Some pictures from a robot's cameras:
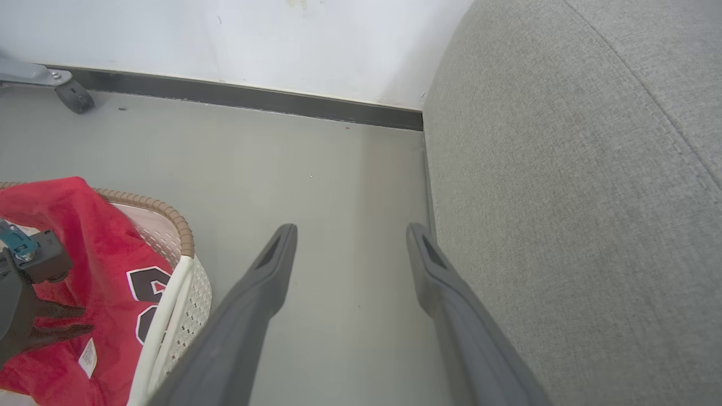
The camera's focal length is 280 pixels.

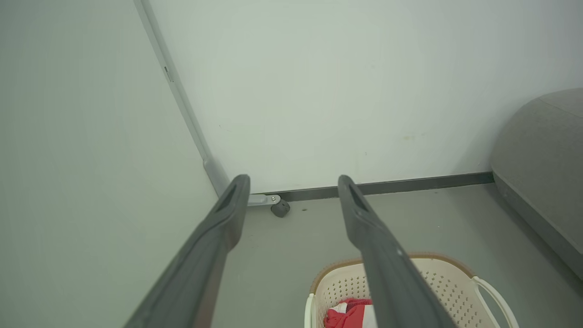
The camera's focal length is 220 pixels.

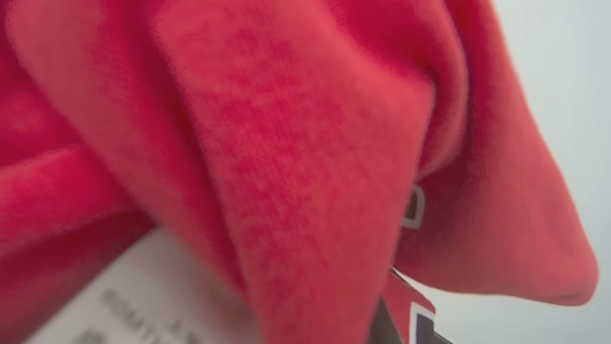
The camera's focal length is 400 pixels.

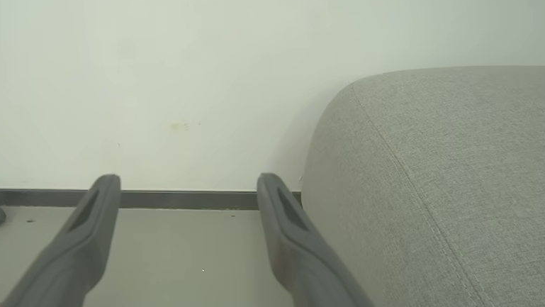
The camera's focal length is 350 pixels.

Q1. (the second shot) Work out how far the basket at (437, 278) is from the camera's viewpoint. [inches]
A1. 16.6

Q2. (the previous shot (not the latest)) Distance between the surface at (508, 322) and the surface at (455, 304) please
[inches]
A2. 3.0

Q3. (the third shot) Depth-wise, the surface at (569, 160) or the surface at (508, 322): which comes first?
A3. surface at (569, 160)

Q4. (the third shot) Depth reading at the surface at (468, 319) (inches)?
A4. 23.0

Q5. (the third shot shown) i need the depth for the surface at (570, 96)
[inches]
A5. 17.0

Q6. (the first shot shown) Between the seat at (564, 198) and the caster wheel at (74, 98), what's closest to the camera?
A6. seat

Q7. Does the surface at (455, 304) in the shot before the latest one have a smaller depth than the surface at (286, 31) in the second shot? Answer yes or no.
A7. No.

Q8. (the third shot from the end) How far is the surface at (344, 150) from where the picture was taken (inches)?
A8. 26.4

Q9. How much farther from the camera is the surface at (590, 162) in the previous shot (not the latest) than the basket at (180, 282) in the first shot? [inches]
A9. 8.4

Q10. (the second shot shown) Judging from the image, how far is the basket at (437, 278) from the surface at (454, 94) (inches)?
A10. 18.0

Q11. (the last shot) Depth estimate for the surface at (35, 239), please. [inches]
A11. 23.8

